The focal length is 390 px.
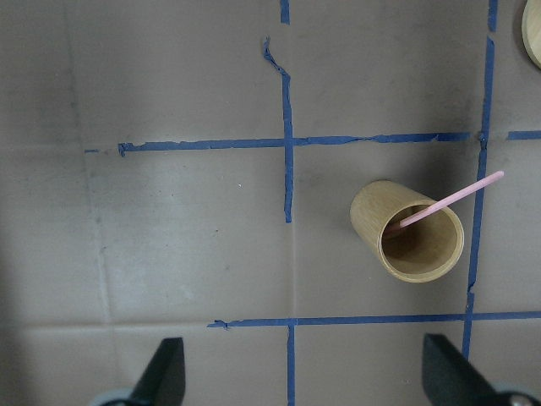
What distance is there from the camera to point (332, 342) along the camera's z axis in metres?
0.531

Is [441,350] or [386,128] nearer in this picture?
[441,350]

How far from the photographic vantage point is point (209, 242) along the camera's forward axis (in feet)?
1.647

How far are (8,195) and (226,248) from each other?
283mm

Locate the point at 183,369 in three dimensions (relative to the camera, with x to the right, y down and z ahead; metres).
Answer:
(-0.034, 0.063, 0.145)

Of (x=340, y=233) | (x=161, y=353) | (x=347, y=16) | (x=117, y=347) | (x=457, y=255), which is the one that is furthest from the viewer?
(x=117, y=347)

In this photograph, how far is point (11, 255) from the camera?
507 mm

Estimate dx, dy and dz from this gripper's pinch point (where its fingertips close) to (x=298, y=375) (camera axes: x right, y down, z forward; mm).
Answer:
(21, 184, 383)

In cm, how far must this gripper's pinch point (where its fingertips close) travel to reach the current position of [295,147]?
34.0

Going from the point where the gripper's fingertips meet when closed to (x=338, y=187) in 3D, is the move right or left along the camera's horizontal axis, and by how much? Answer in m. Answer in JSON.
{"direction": "right", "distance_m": 0.068}

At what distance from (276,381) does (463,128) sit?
413 millimetres

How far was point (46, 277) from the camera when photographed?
0.513 m

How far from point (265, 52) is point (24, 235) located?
1.254 ft

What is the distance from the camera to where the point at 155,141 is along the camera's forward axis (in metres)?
0.475

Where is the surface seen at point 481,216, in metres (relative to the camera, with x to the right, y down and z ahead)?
(0.260, 0.020, 0.493)

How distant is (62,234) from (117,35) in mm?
256

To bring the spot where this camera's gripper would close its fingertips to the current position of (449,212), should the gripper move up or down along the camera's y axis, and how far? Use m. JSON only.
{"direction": "up", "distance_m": 0.048}

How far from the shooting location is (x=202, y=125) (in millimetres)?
471

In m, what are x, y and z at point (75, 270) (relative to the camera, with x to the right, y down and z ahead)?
(-0.262, 0.091, 0.511)

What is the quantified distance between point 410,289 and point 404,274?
0.497ft

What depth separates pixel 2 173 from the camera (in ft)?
1.588

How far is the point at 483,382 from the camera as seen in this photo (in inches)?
4.42

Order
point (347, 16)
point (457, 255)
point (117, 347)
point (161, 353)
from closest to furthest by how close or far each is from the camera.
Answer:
point (161, 353), point (457, 255), point (347, 16), point (117, 347)

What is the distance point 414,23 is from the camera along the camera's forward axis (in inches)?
17.54

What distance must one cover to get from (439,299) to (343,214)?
0.175 metres

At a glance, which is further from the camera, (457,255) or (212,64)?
(212,64)

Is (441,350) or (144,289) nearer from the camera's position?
(441,350)
